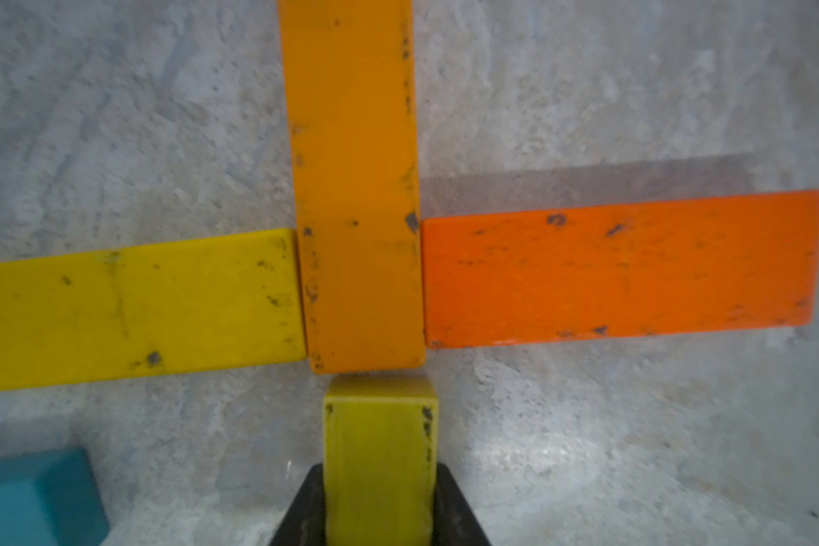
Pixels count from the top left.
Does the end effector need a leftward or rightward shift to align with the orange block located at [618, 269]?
That's right.
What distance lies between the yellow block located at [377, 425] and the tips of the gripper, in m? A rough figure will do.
Around 0.03 m to the yellow block located at [377, 425].
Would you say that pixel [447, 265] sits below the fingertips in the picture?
No.
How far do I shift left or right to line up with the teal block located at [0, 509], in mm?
99 mm left, approximately.
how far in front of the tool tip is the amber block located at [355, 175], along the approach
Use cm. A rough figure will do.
Roughly 1 cm.
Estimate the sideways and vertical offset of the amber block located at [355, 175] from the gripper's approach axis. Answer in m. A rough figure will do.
Aligning the claw with the amber block located at [355, 175] in the tool frame takes 0.01 m left and 0.08 m up.
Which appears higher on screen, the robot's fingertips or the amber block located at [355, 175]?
In the shot, the amber block located at [355, 175] appears higher than the robot's fingertips.
